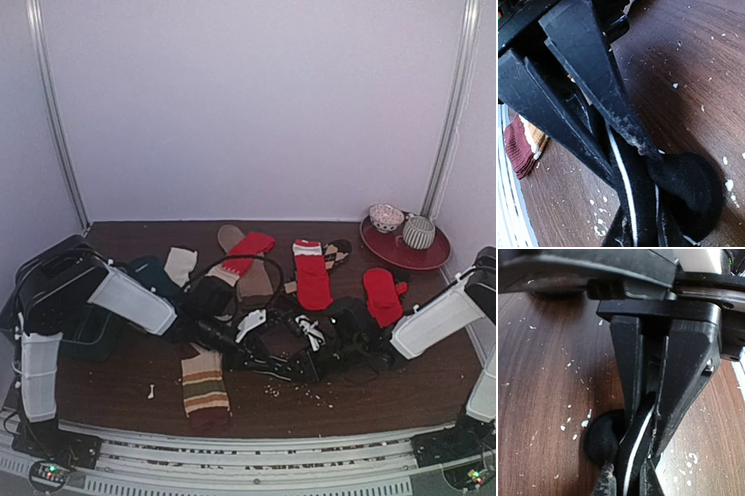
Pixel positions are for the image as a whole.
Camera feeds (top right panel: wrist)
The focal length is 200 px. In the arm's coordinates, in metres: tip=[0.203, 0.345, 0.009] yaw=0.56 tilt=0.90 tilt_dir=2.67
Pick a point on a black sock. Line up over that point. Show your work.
Black sock: at (692, 191)
Going straight down, the gripper lands at: (654, 208)
Error right in the picture ~ 0.028 m
Error up in the picture ~ 0.012 m
Picture right, in the arm's axes = (cos(yaw), sin(yaw)) = (cos(0.56), sin(0.56)) = (0.847, 0.531)
Picture up, in the arm's axes = (-sin(yaw), cos(yaw)) = (-0.531, 0.847)
Move = error right * picture right + error up * picture up = 0.028 * (0.847, 0.531) + 0.012 * (-0.531, 0.847) = (0.017, 0.025) m
New position = tip + move = (0.203, 0.345) + (0.017, 0.025) = (0.220, 0.370) m
Distance to move = sqrt(0.017**2 + 0.025**2) = 0.030 m
Already lined up (within 0.02 m)? 0.030 >= 0.02, so no
